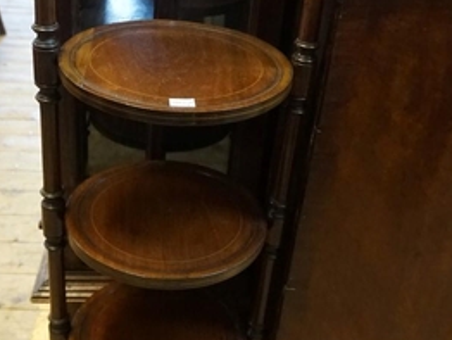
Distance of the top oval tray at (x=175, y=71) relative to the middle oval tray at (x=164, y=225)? 20.9 cm.
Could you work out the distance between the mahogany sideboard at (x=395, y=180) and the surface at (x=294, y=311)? 23.1 cm.
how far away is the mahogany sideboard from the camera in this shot 97.5 cm.
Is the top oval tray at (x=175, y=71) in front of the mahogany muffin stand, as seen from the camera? Yes.
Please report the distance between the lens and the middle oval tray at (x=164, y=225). 97.2 cm.
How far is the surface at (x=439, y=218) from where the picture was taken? 100.7 cm.
